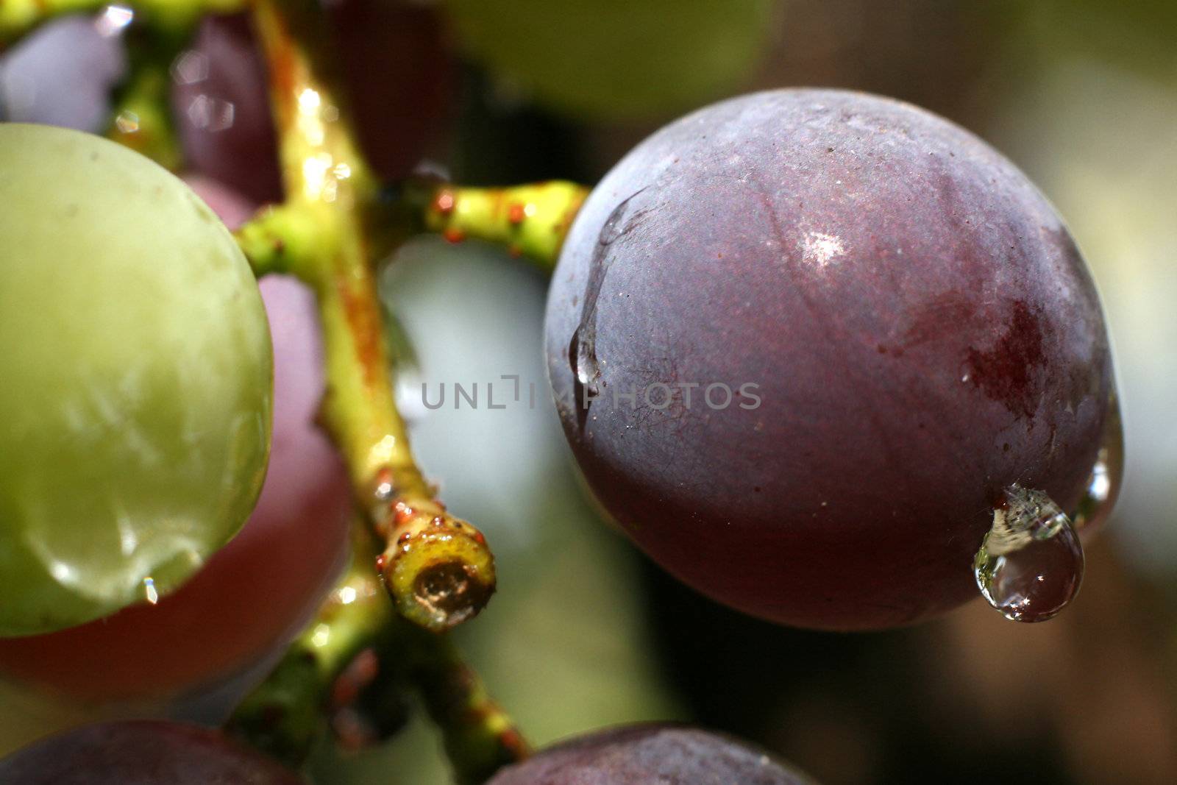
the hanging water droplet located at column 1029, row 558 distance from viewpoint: 5.3 centimeters
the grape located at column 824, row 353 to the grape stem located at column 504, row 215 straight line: 1.6 centimeters
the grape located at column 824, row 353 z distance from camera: 5.2 centimeters
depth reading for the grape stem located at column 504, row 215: 6.4 centimeters
